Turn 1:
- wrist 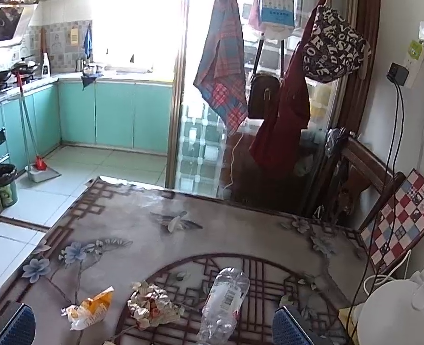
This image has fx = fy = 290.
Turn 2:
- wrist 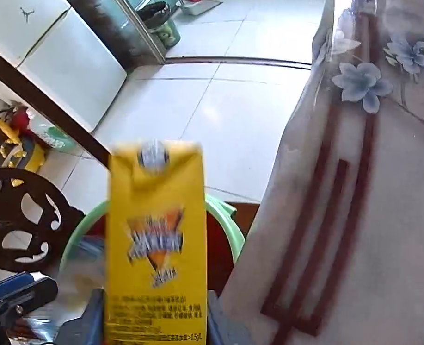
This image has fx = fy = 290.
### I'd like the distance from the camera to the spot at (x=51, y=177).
59.0 inches

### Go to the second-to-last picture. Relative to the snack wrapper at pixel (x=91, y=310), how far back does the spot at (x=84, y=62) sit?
98.8 inches

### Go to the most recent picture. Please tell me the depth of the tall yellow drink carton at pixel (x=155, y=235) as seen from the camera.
3.8 inches

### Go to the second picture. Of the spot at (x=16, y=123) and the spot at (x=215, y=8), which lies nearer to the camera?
the spot at (x=16, y=123)

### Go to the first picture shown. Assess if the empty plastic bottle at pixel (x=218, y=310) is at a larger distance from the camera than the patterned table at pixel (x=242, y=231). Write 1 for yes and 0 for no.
0

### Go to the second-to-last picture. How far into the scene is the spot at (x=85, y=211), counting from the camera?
25.4 inches

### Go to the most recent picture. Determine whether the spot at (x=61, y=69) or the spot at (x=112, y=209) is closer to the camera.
the spot at (x=112, y=209)

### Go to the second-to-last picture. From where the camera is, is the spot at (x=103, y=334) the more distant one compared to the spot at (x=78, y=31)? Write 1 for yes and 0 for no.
0

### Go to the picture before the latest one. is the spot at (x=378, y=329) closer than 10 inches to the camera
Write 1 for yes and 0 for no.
0

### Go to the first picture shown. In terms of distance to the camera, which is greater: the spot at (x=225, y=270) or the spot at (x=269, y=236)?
the spot at (x=269, y=236)

